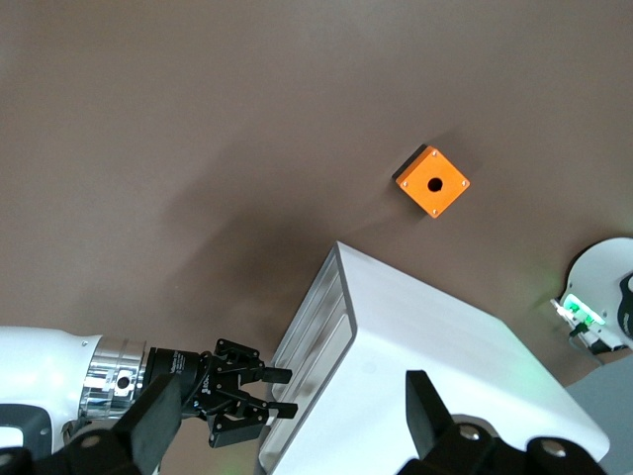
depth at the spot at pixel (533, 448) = 10 cm
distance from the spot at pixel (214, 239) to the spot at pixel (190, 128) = 18 cm
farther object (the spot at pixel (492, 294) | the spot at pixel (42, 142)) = the spot at pixel (492, 294)
